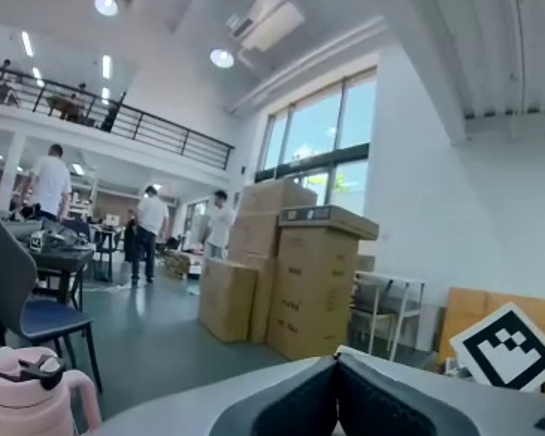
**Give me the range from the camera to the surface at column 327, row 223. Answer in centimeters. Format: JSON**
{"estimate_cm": 152}

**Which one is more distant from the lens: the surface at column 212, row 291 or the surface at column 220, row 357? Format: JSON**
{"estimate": "surface at column 212, row 291"}

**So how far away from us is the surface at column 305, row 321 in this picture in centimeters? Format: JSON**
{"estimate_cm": 152}

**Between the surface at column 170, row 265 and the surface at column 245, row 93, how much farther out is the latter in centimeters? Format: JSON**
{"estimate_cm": 159}

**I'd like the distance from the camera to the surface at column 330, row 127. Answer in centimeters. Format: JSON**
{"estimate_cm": 401}

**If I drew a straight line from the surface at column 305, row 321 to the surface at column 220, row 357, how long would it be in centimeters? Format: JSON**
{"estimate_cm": 69}

